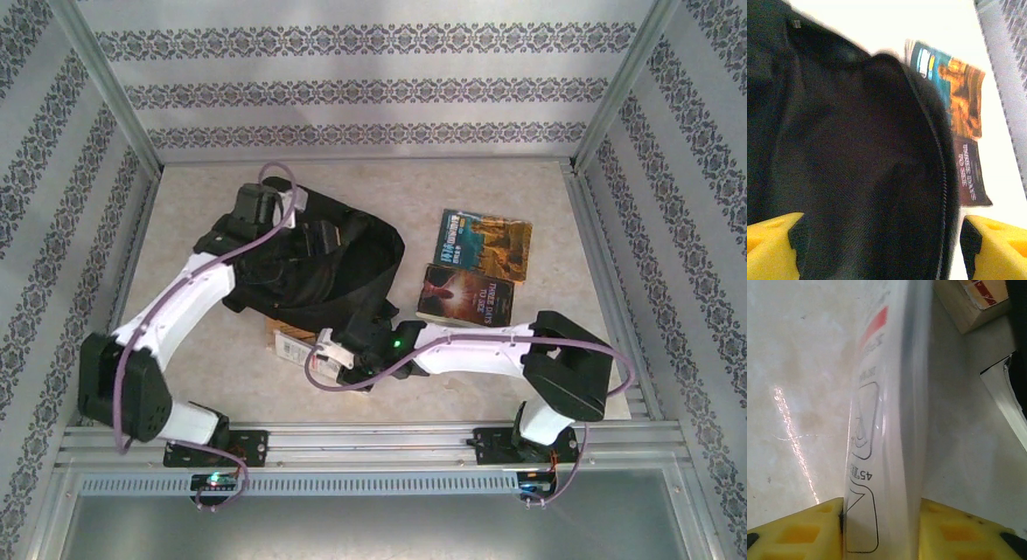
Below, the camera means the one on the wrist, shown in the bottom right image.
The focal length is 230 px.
L/R of the tan box at pixel (973, 300) w.r.t. gripper: right
the tan box at pixel (973, 300) along-axis offset from the jaw tips (millimeters): 59
Own-frame vertical gripper shift toward the tan box at pixel (973, 300): up
